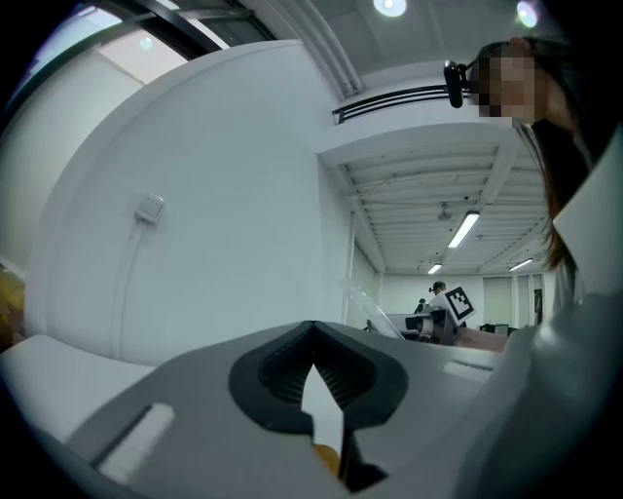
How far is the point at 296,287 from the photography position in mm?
1042

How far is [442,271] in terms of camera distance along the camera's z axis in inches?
171.60

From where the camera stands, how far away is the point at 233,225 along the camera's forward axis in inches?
25.31

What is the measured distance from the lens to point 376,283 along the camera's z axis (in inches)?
210.01

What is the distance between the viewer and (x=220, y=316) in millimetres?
558

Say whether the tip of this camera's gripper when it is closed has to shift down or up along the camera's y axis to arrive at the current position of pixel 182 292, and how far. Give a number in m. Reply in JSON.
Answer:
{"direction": "down", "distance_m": 0.117}

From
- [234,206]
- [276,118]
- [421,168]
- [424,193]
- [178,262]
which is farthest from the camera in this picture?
[424,193]

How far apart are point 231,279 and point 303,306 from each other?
650 mm

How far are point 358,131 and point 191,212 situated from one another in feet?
5.01

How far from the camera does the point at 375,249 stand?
3.57 meters

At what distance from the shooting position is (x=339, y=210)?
1.84 metres

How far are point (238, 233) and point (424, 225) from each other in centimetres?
324.2

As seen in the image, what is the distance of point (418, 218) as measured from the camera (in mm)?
2402

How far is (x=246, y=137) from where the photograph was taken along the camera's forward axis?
0.68 m

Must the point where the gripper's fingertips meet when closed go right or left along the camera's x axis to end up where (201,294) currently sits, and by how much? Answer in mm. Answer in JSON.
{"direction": "left", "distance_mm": 457}

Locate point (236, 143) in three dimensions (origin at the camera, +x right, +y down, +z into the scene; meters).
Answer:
(-0.399, -0.546, 0.627)

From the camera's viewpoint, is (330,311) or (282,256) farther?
(330,311)

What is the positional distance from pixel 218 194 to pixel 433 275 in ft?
21.70

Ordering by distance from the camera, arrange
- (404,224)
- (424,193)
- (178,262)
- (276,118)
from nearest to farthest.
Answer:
(178,262)
(276,118)
(424,193)
(404,224)

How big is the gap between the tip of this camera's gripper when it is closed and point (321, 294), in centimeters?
131.7

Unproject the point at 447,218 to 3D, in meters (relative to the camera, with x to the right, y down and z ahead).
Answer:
(1.869, -0.400, 1.592)

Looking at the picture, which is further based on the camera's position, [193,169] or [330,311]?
[330,311]

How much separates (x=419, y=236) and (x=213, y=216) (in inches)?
146.78

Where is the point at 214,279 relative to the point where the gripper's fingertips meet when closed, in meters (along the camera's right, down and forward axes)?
(-0.425, 0.082, 0.445)

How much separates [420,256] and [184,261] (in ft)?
16.57

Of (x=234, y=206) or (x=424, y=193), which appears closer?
(x=234, y=206)

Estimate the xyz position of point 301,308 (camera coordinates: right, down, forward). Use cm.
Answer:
(-8.3, 46.6, 107.6)
